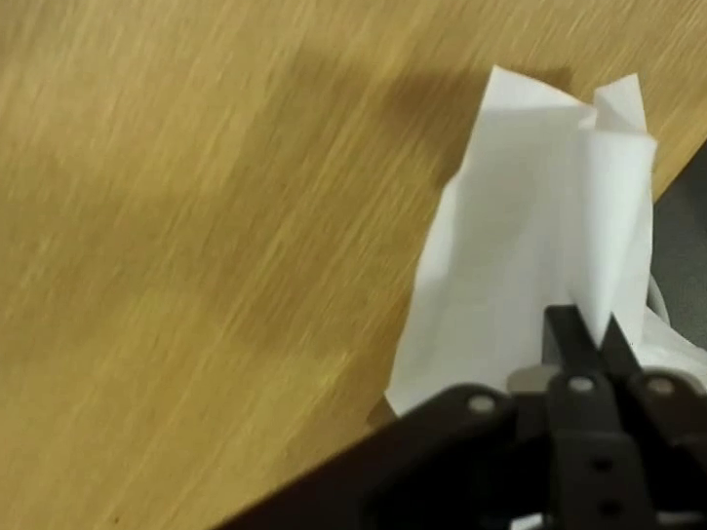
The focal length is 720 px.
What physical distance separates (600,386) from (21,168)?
21.8cm

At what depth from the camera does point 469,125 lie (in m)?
0.275

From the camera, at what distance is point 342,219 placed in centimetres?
29.0

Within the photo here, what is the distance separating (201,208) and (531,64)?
0.447ft

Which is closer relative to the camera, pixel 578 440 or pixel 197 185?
pixel 578 440

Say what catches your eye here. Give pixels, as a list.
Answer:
- crumpled white paper sheet (520, 215)

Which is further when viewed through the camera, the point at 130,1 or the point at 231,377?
the point at 231,377

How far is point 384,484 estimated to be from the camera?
99 mm

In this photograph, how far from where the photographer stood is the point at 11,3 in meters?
0.237

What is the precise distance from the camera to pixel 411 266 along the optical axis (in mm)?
307

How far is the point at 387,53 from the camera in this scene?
25.7 cm

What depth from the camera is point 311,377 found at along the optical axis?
0.331 m

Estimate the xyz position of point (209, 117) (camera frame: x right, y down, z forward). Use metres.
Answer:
(-0.050, -0.052, 0.262)

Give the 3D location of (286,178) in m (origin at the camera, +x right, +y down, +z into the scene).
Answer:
(-0.025, -0.033, 0.278)

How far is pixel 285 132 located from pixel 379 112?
36 mm

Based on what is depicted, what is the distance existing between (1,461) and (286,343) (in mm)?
132

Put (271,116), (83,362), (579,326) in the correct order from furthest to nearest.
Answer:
(83,362)
(271,116)
(579,326)

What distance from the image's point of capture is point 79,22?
0.242 meters
